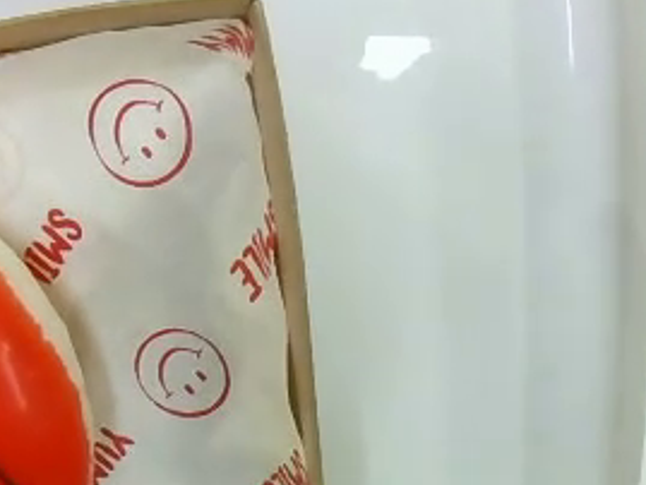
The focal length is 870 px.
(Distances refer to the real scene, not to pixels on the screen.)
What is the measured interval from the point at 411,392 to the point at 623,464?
1.68 inches

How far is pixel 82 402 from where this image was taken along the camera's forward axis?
0.139 meters

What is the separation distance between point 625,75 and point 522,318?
4.6 centimetres

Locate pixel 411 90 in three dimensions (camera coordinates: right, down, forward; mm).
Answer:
(15, -25, 142)

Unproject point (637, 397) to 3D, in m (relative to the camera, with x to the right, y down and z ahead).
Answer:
(0.056, 0.026, 0.146)

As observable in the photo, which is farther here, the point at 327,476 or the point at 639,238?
the point at 327,476

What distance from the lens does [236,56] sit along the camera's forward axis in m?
0.140

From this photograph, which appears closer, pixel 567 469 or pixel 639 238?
pixel 639 238

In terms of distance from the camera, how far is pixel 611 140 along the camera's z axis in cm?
14.0

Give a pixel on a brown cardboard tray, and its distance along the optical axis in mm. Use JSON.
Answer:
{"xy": [202, 157], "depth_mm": 144}

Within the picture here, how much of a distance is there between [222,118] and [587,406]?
8.4 centimetres

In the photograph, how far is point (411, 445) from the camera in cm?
15.8

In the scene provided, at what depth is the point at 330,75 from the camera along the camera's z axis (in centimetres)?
14.2

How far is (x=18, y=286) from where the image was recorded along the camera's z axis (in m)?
0.135

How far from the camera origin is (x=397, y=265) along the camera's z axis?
0.491ft

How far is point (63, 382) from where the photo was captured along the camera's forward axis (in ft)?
0.440

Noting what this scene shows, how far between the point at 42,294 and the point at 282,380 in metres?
0.045
